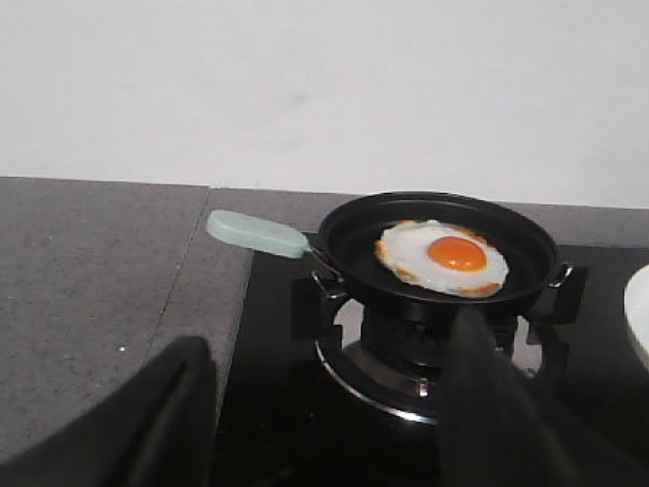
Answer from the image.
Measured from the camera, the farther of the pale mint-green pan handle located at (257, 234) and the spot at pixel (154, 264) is the spot at pixel (154, 264).
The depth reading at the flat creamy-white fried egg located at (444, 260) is 480 mm.
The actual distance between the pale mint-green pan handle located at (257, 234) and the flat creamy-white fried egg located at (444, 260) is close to 133 mm.
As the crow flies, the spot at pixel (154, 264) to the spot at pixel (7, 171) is 251 mm.
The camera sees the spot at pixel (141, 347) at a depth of 514 mm.
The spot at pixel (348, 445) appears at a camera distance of 431 mm.
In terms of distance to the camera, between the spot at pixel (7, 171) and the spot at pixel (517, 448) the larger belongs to the spot at pixel (7, 171).
